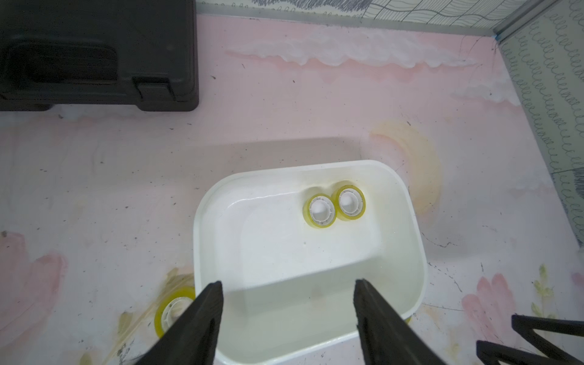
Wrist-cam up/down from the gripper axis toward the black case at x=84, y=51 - up
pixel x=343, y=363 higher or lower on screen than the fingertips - lower
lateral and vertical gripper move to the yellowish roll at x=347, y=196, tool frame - right: 0.085 meters, down: 0.069 meters
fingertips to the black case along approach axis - 0.184 meters
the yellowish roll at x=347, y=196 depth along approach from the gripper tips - 0.190 meters
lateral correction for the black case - left: 0.213 meters
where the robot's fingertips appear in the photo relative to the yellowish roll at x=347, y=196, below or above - below
